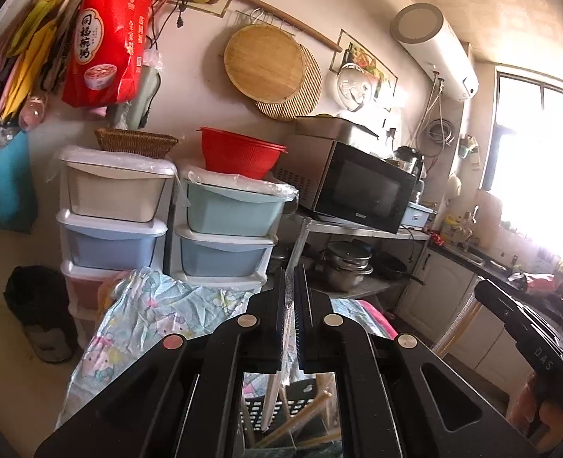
Give me the difference in range between the black microwave @ (359, 190) and the dark slotted basket @ (256, 408), the first being farther. A rough figure will do. Reply in plain English.
About 559 mm further away.
Estimate the camera's range to the cartoon-print cloth @ (152, 312). A rough figure will do. Reply in plain English.
It's roughly 442 mm from the lens.
how far apart the black microwave @ (359, 190) and the cartoon-print cloth @ (152, 312)
A rough figure will do. Reply in plain English.
I get 740 mm.
Guess how far the red colander @ (240, 155) is from the lens. A rough figure will do. Reply in plain English.
Roughly 638 mm.
I'd like to know which is nearer the camera: the surface at (301, 75) or the surface at (190, 54). Reply in plain English.
Should be the surface at (190, 54).
I need to know: is the surface at (188, 187) over 800 mm from the camera? Return a boolean.
False
Taking the surface at (84, 199) as the closer one, how much farther is the surface at (300, 138)? A rough figure will do. Reply in plain English.
449 mm behind.
Camera distance of the surface at (269, 17)? A rough figure will do. Reply in plain English.
That's 721 mm.
